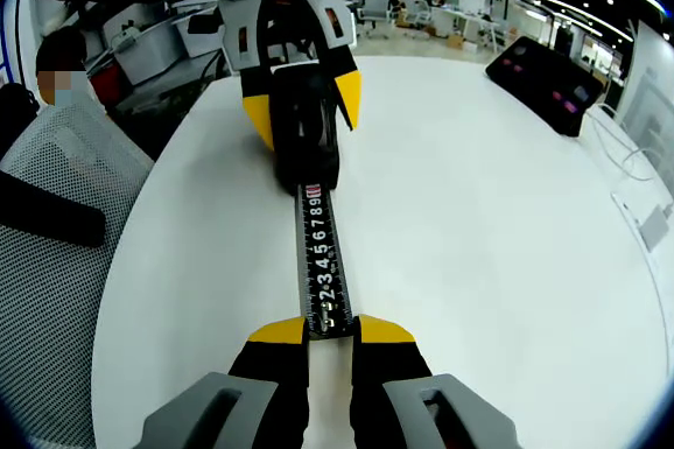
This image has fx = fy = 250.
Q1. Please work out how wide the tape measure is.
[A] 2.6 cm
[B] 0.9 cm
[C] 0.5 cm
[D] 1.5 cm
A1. A

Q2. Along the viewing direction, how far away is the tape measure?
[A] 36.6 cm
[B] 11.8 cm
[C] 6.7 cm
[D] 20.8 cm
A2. B

